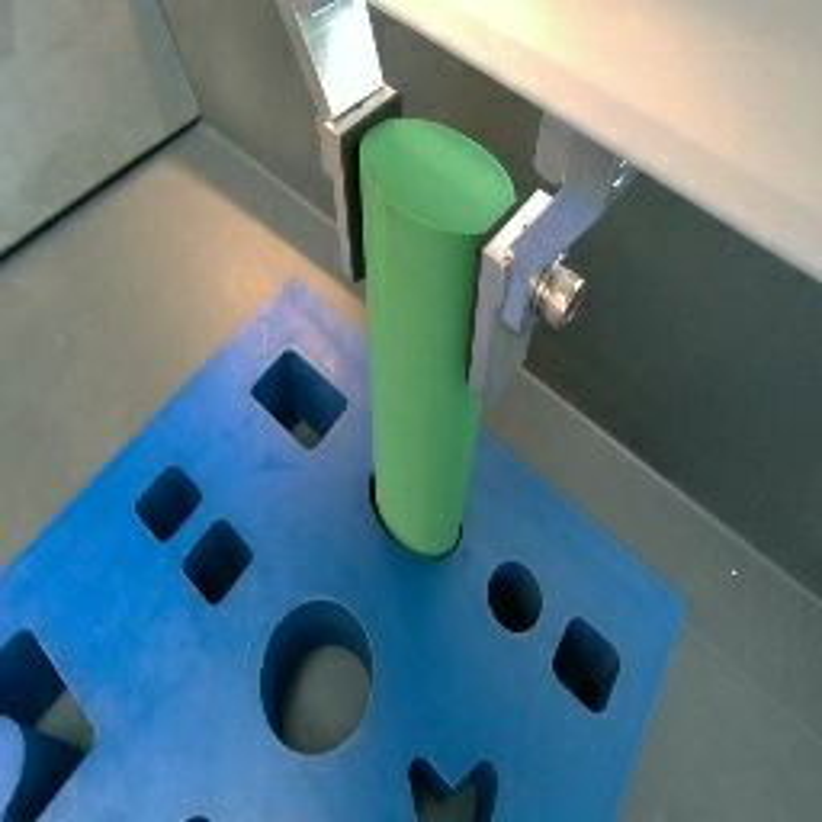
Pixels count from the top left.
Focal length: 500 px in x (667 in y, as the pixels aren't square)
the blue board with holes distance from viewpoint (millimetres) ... 195
